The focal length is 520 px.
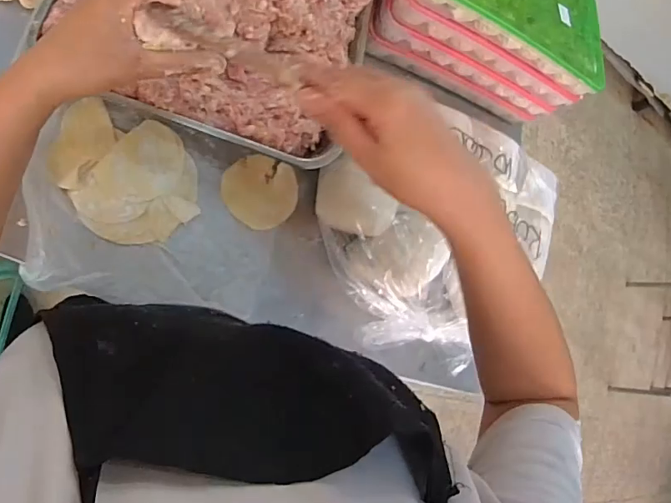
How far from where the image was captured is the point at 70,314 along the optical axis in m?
0.26

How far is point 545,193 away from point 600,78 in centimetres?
16.9

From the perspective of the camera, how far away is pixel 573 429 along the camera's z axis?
0.34 m

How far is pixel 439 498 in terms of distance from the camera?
0.842 ft

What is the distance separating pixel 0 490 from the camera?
0.16 metres

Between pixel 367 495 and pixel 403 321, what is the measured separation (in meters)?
0.34

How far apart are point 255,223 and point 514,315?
0.30 metres

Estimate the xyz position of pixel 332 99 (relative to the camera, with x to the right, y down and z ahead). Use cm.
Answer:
(0.0, -9.4, 31.3)

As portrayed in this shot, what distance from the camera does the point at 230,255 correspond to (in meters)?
0.54

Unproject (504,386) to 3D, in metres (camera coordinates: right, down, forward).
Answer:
(0.135, 0.105, 0.379)

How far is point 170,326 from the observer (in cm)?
29.0

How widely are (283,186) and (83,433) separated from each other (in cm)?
39.6

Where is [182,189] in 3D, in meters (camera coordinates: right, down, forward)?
(-0.158, -0.064, 0.516)

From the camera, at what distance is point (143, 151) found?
1.619 ft

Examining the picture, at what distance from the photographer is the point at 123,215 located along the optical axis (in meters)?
0.48

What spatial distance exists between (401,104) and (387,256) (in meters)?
0.24

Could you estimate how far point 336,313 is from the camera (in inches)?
22.96
